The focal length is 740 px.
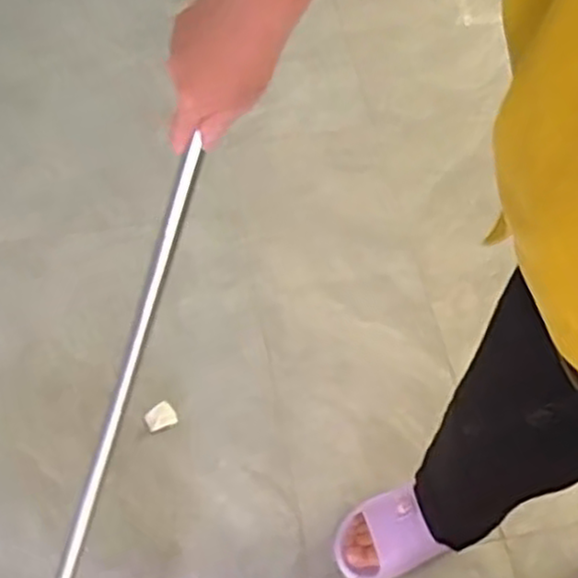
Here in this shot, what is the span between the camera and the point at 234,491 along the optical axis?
3.658 feet

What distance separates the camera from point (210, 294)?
4.009 feet

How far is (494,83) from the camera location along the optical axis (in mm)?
1300

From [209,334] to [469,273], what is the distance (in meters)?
0.455

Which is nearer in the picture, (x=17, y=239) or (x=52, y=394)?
(x=52, y=394)

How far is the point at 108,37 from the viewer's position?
1.472 metres

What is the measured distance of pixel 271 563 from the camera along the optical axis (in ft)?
3.517

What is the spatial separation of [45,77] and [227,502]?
886 millimetres

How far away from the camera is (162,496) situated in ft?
3.606

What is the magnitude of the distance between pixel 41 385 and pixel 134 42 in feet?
2.387

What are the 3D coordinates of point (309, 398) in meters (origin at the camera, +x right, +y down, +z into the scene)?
(0.032, 0.171, 1.190)

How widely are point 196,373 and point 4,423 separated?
0.311m

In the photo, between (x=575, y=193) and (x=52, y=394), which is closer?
(x=575, y=193)

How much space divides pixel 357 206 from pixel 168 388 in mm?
452

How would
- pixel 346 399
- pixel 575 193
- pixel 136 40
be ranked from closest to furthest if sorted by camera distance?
pixel 575 193 → pixel 346 399 → pixel 136 40

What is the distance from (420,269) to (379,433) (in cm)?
29.7

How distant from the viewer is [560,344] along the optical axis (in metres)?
0.335

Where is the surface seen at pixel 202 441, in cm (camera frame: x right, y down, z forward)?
(-13.3, 22.9, 114.3)

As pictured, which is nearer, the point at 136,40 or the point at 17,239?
the point at 17,239

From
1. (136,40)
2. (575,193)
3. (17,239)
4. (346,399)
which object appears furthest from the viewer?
(136,40)

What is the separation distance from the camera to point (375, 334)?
49.00 inches

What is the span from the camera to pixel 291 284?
49.69 inches

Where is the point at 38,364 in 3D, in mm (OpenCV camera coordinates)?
(-415, 122, 1228)
